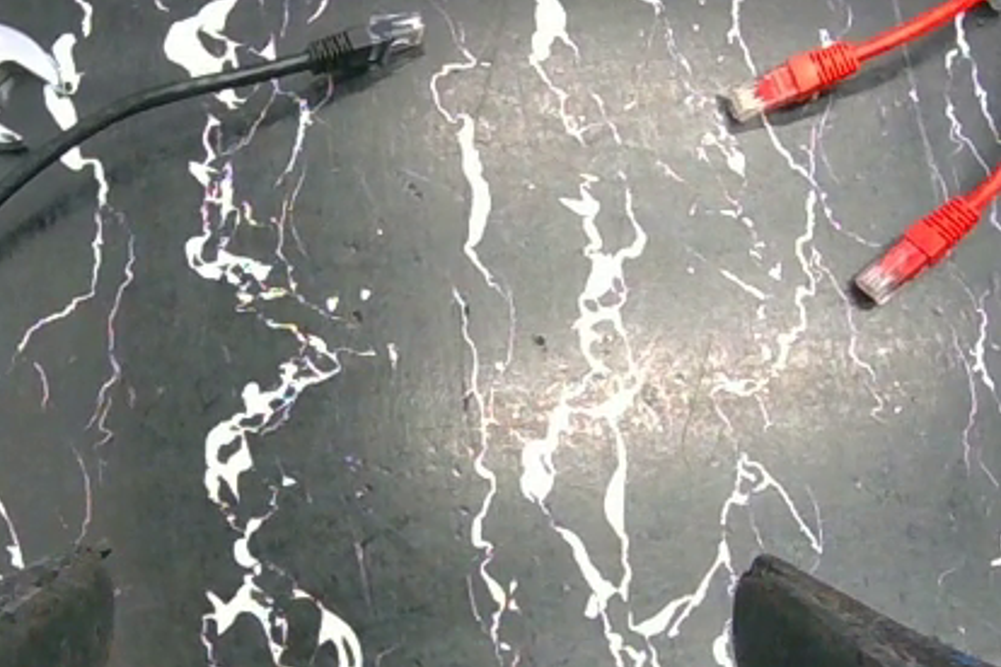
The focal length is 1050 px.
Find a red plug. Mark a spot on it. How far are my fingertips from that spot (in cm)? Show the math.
Where the fingertips would meet: at (418, 567), depth: about 14.9 cm
Red plug: at (941, 228), depth: about 35.0 cm
Ahead = object depth - fingertip depth = 35.0 - 14.9 = 20.1 cm
Right of the fingertips: about 17.3 cm
Down from the fingertips: about -9.0 cm
Straight-line distance = sqrt(ahead^2 + right^2 + down^2) = sqrt(20.1^2 + 17.3^2 + (-9.0)^2) = 28.0 cm
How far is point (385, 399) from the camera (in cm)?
36.1
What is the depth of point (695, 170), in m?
0.369
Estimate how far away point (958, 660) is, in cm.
10.2
